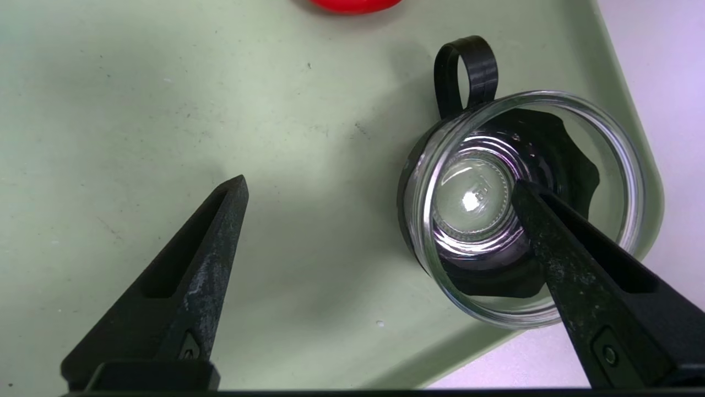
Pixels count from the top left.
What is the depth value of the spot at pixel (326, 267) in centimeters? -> It's roughly 15.8 cm from the lens.
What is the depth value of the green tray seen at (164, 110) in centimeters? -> It's roughly 14.3 cm from the lens.
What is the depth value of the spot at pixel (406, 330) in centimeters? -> It's roughly 16.5 cm from the lens.
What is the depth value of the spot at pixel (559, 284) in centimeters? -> It's roughly 9.3 cm from the lens.
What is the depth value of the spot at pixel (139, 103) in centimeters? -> It's roughly 14.2 cm from the lens.
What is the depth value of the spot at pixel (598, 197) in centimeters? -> It's roughly 13.1 cm from the lens.
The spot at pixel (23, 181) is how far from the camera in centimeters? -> Depth: 14.0 cm.
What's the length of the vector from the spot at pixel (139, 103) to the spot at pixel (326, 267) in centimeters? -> Straight line: 10.2 cm.
